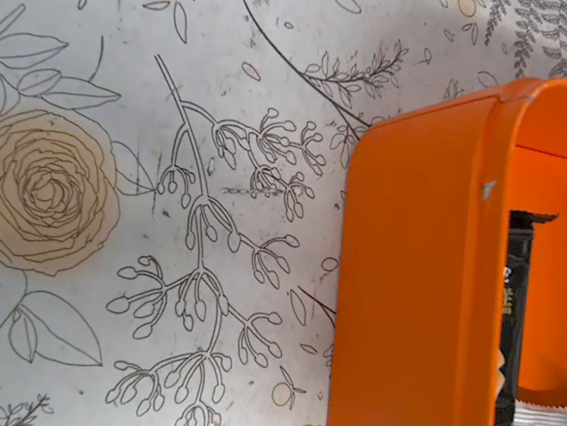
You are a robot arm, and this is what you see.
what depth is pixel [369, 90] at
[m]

0.182 meters

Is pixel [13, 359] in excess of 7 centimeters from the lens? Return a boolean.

True

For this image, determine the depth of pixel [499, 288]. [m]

0.123 meters

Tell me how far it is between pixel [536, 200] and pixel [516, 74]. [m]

0.048 meters

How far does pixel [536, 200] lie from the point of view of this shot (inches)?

8.6 inches

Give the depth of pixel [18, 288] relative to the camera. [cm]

12.5 centimeters

